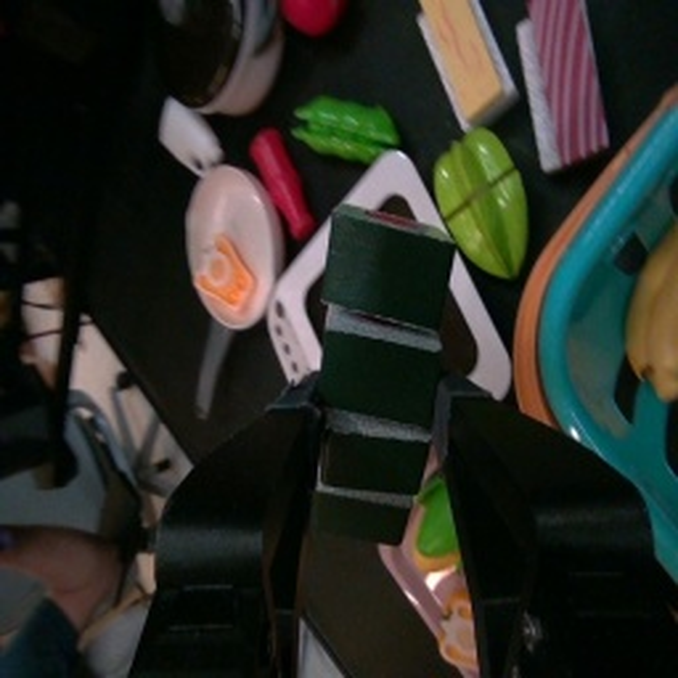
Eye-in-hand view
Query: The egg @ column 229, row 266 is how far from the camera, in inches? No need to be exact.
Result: around 16 inches
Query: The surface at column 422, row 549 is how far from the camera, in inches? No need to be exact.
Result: around 12 inches
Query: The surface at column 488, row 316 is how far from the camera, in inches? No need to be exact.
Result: around 11 inches
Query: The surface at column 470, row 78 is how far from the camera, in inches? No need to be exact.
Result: around 10 inches
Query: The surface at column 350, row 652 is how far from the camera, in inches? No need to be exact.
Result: around 16 inches
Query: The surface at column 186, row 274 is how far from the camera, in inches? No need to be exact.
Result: around 19 inches
